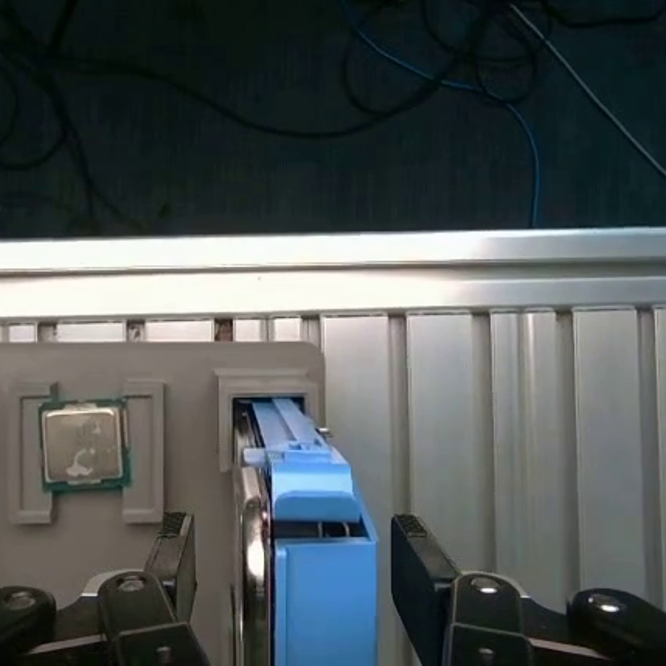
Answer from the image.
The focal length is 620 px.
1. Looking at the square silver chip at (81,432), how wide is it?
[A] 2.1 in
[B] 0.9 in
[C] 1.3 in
[C] 1.3 in
